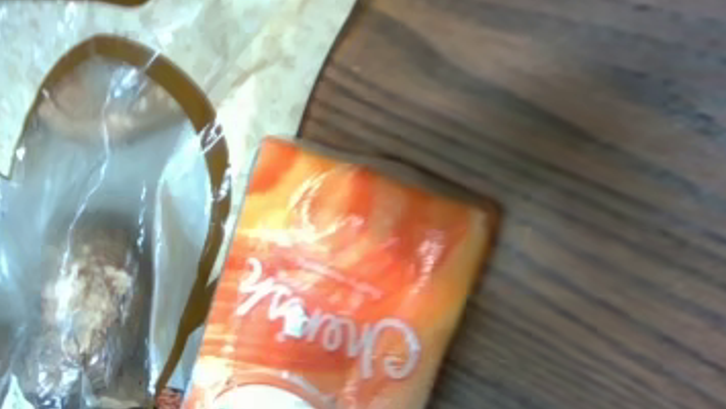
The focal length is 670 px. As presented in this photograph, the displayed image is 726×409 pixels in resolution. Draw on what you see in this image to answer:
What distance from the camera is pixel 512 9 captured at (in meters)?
0.157

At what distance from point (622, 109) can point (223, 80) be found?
0.088 metres

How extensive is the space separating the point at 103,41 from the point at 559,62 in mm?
106

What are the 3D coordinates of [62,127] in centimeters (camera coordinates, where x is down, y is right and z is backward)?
(-2.1, -8.1, -16.9)

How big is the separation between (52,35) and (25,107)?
24 millimetres

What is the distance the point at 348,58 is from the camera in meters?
0.167

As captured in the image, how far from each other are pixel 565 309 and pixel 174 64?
4.12 inches

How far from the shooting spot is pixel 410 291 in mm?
139

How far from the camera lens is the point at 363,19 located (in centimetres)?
16.6

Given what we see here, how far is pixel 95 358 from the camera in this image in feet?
0.513

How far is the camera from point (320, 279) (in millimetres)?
144

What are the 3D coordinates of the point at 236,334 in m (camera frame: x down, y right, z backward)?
(0.030, -0.029, -0.149)

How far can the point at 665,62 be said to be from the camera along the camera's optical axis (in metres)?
0.149

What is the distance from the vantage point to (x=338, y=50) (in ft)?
0.551

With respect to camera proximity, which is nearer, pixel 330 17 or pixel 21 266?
pixel 330 17

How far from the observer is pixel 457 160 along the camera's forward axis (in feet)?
0.527

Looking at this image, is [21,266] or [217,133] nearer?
[217,133]

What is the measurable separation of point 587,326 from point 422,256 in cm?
4.3

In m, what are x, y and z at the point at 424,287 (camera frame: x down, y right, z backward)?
(0.017, 0.012, -0.138)

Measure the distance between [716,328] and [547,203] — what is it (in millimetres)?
41

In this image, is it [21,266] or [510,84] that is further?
[21,266]
